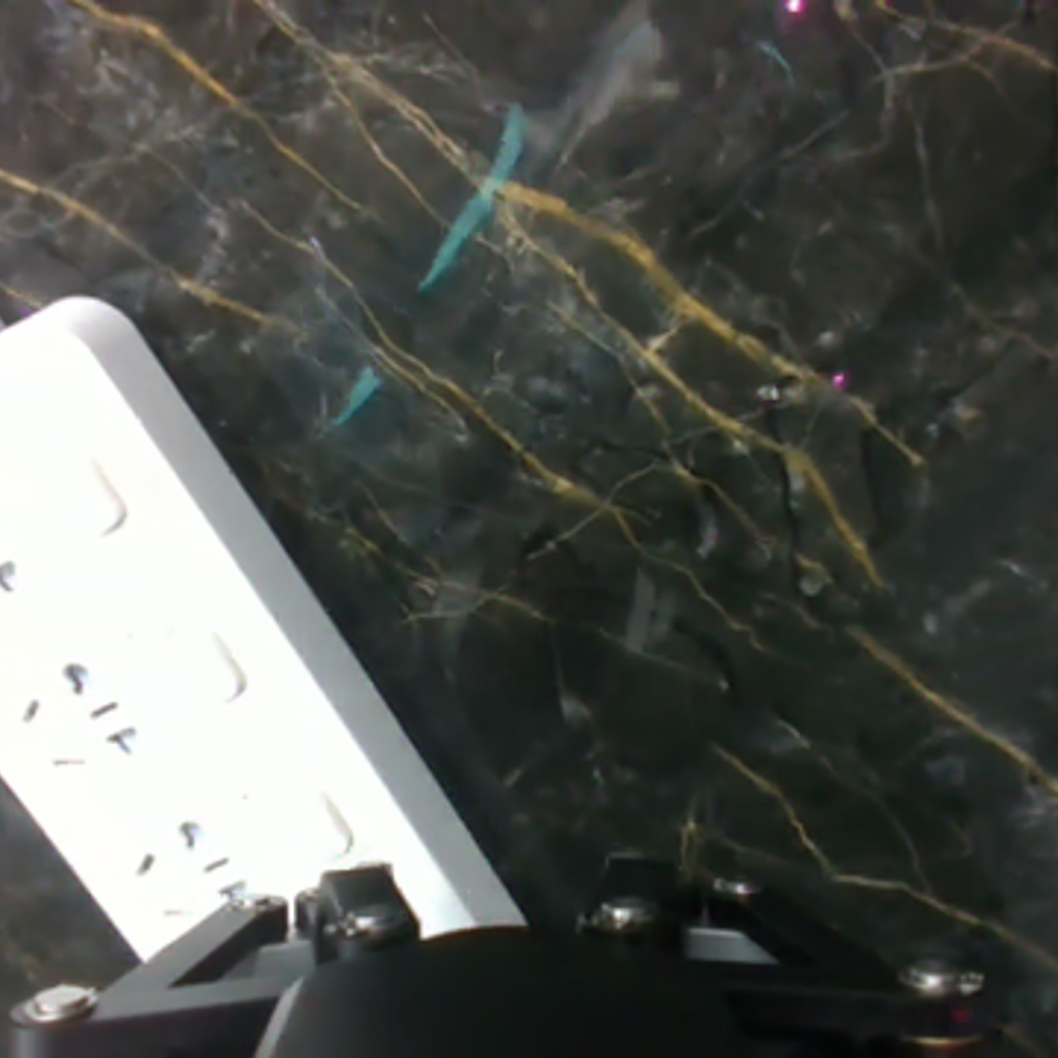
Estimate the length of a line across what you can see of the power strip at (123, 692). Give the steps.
Actual span: about 7.5 cm
Endpoints: (3, 774), (297, 575)
Span in the image = sqrt((297 - 3)^2 + (774 - 575)^2) = 355 px
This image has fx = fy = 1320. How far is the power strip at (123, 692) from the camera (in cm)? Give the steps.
Depth = focal length * actual span / span in the image = 1320 * 7.5 / 355 = 27.9 cm
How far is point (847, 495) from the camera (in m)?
0.27
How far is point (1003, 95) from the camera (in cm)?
24.4
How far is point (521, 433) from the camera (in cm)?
27.6
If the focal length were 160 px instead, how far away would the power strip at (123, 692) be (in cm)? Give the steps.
Depth = focal length * actual span / span in the image = 160 * 7.5 / 355 = 3.4 cm
